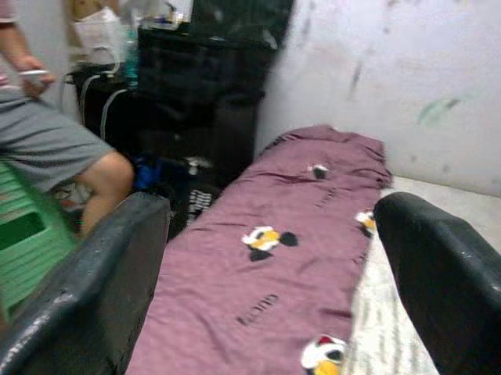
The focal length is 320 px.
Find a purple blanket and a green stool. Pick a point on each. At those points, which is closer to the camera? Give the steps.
Purple blanket: at (258, 279), depth ≈ 66.2 cm
Green stool: at (37, 238), depth ≈ 96.7 cm
Comparison: 66.2 < 96.7
Closer to the camera: purple blanket
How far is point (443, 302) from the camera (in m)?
0.070
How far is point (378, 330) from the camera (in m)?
0.582
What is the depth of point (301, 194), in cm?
99.9
